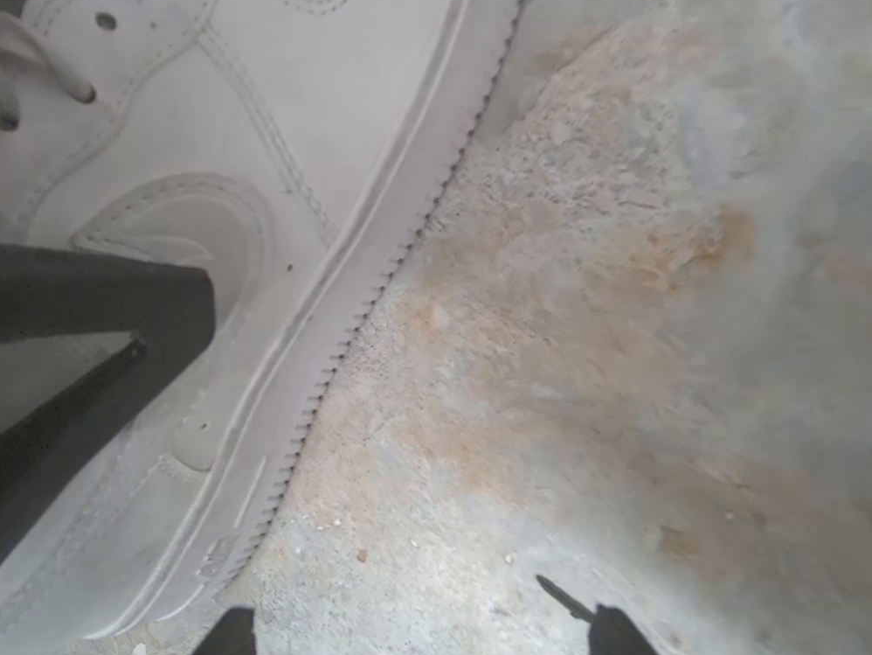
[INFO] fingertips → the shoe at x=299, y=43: 122 millimetres
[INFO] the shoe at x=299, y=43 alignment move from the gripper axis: left 31 millimetres, up 76 millimetres
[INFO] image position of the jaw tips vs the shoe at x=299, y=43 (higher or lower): lower
